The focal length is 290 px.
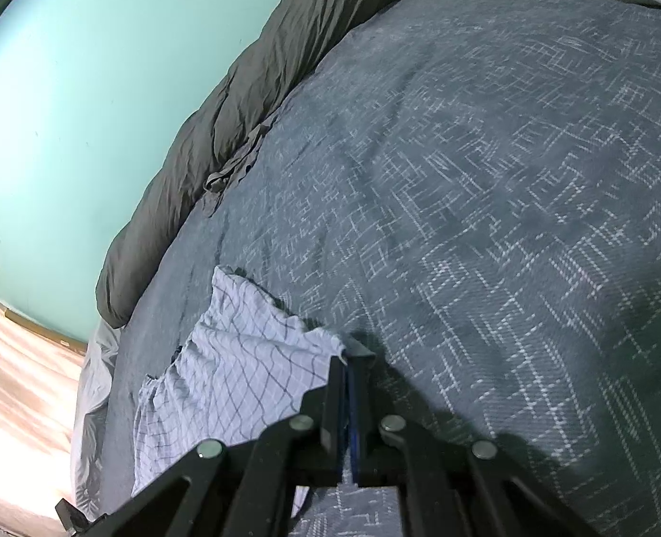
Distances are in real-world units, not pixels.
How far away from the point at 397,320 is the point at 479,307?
3.7 centimetres

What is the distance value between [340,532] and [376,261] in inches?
5.28

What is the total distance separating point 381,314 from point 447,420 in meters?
0.058

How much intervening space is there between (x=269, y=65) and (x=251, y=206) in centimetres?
47.2

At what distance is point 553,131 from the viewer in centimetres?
9.5

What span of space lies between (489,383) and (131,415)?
64.5 cm

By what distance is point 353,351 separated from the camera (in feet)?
0.411

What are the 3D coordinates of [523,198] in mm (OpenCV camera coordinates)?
(78, -30, 99)

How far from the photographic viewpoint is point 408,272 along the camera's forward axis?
5.10 inches

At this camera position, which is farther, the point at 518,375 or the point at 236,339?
the point at 236,339

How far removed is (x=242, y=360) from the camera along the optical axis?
0.608 feet

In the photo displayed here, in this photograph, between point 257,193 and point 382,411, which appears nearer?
point 382,411

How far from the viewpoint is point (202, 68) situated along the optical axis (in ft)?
2.559

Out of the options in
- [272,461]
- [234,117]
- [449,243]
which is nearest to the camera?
[272,461]

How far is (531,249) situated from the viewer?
8.9 cm

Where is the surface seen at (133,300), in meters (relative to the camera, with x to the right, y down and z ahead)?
(-0.771, 0.109, 0.950)

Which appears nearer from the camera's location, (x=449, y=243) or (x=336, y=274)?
(x=449, y=243)

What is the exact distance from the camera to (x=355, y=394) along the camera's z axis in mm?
92

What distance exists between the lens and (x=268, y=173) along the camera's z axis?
38.7 centimetres

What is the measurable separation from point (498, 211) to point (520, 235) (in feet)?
0.055

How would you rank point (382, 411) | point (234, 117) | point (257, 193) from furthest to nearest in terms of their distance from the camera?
1. point (234, 117)
2. point (257, 193)
3. point (382, 411)

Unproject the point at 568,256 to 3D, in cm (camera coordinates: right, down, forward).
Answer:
(8.0, -0.6, 7.5)

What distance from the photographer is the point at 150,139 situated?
2.952 feet
